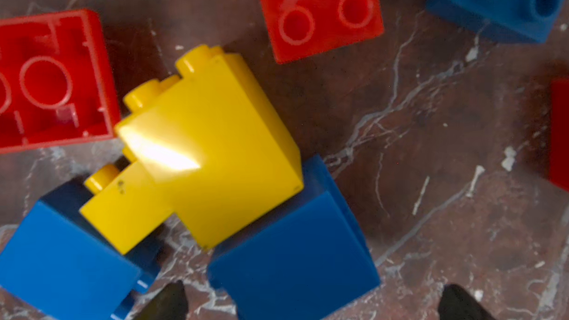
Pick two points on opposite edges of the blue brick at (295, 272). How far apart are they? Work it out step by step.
Actual size ≈ 3.3 cm
Edges: (263, 217), (323, 318)
Size in the image = √((323 − 263)² + (318 − 217)²) = 117 px
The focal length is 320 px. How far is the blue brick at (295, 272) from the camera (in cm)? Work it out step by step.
Depth = focal length × actual size / size in the image = 320 × 3.3 / 117 = 9.0 cm
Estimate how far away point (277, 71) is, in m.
0.11
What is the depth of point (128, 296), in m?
0.11
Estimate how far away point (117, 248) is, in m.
0.10
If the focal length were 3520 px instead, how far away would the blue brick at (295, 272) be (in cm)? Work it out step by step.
Depth = focal length × actual size / size in the image = 3520 × 3.3 / 117 = 99.3 cm
